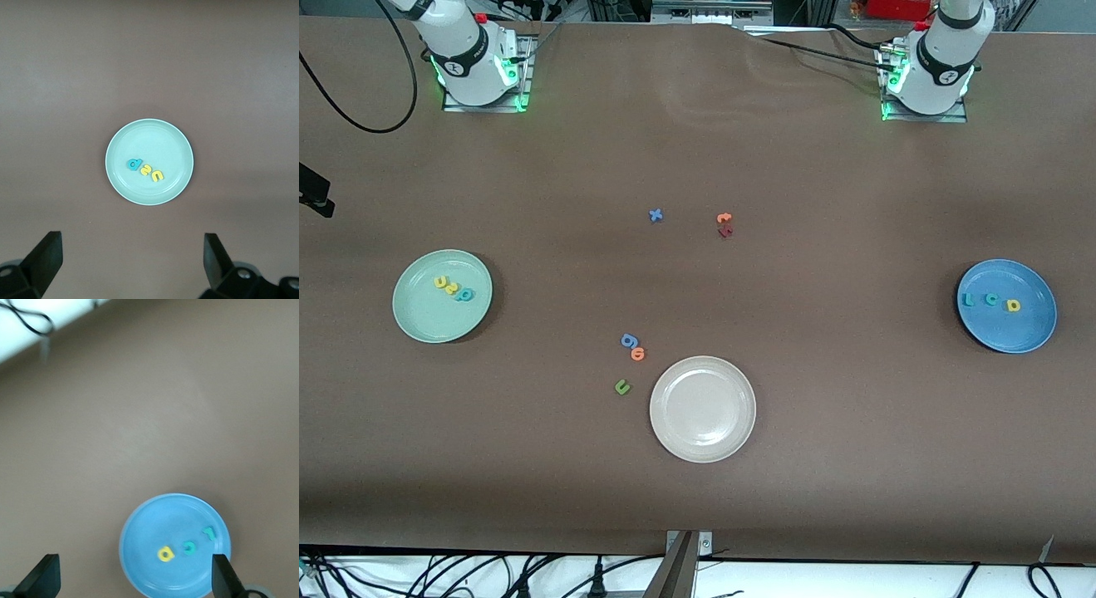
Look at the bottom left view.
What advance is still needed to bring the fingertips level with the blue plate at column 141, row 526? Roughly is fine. 31cm.
